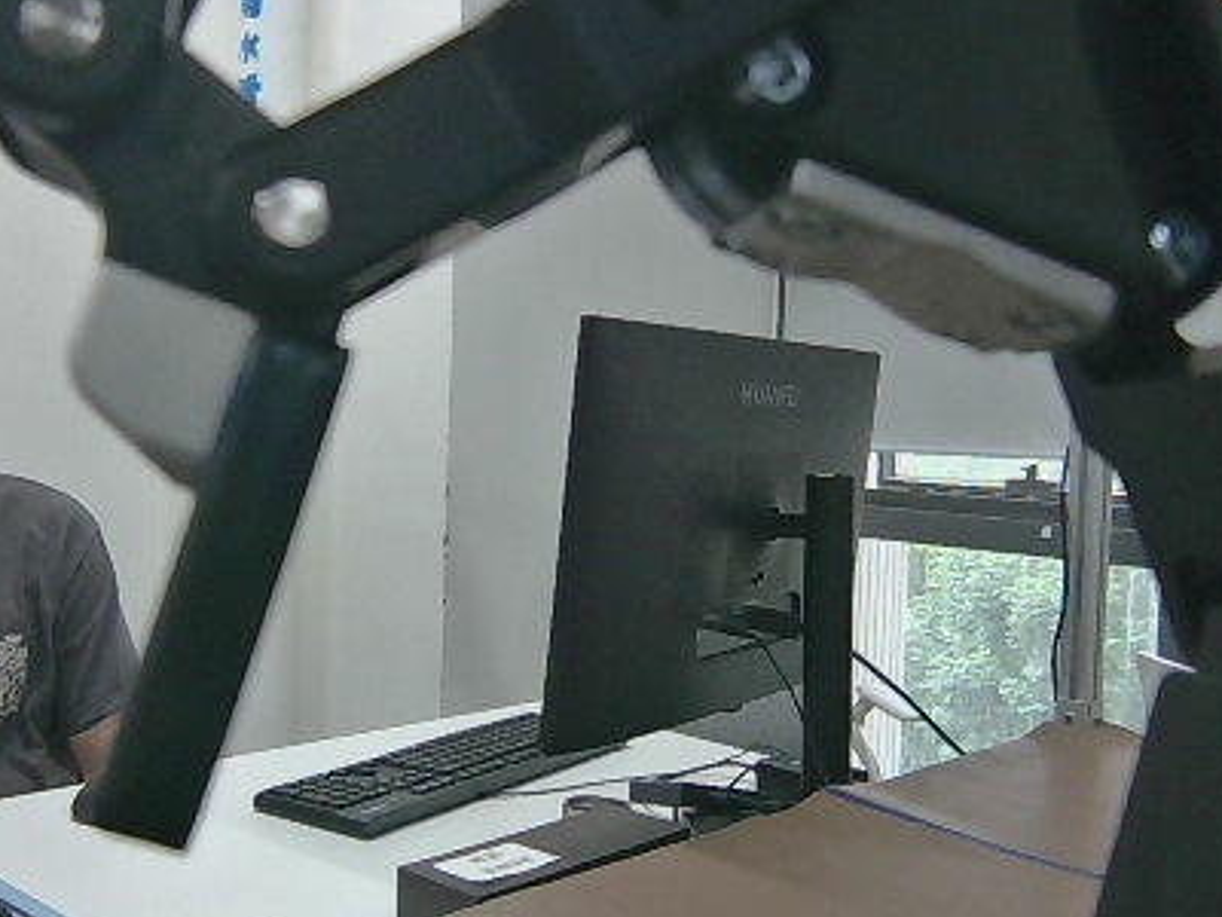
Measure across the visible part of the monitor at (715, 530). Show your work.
Actual size ≈ 31.6 cm
Edges: (697, 720), (735, 337)
Size in pixels = √((735 − 697)² + (720 − 337)²) = 385 px
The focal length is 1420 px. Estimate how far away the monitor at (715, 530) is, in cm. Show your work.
Distance = focal length × actual size ÷ size in pixels = 1420 × 31.6 ÷ 385 = 116.6 cm
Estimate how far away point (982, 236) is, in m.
0.114
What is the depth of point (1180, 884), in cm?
12.8
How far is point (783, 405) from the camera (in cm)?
121.6
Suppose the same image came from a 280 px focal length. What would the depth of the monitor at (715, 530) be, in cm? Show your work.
Distance = focal length × actual size ÷ size in pixels = 280 × 31.6 ÷ 385 = 23.0 cm
